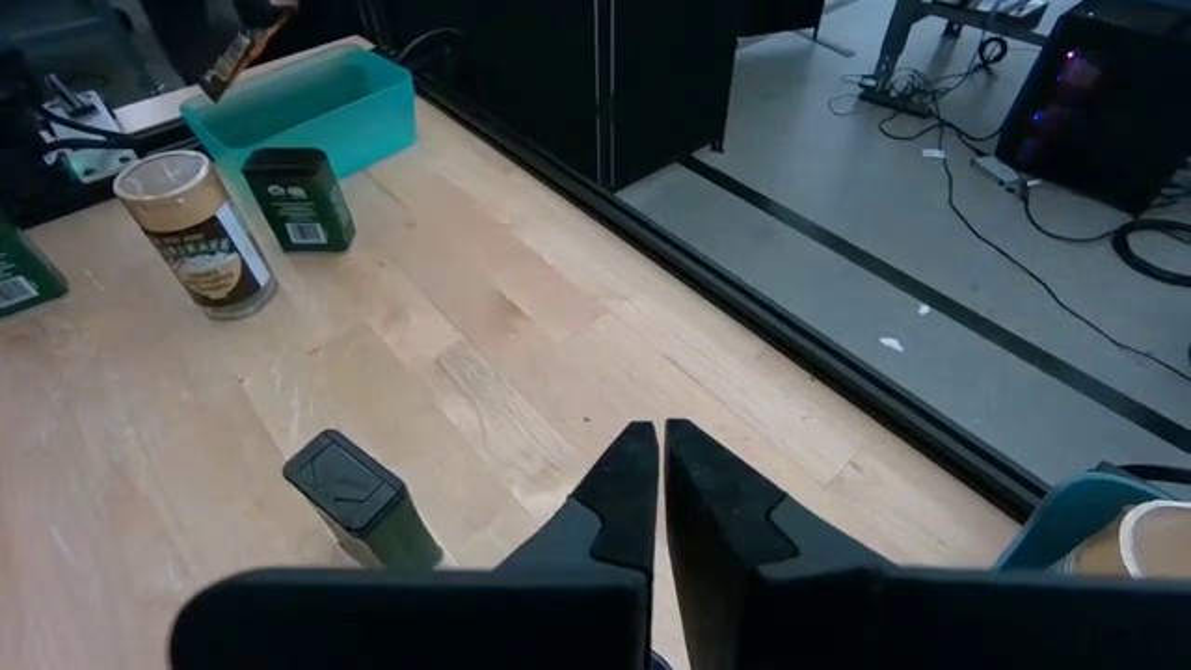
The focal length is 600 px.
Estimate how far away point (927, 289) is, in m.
1.616
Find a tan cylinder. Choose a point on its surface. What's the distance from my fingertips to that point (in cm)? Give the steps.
Where the fingertips would meet: at (658, 439), depth ≈ 10.9 cm
Tan cylinder: at (172, 192), depth ≈ 37.6 cm
Ahead = object depth - fingertip depth = 37.6 - 10.9 = 26.7 cm
Right of the fingertips ≈ -28.1 cm
Down from the fingertips ≈ -11.0 cm
Distance = √(ahead² + right² + down²) = √(26.7² + (-28.1)² + (-11.0)²) = 40.3 cm
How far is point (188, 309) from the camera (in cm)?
46.2
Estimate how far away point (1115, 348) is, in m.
1.477
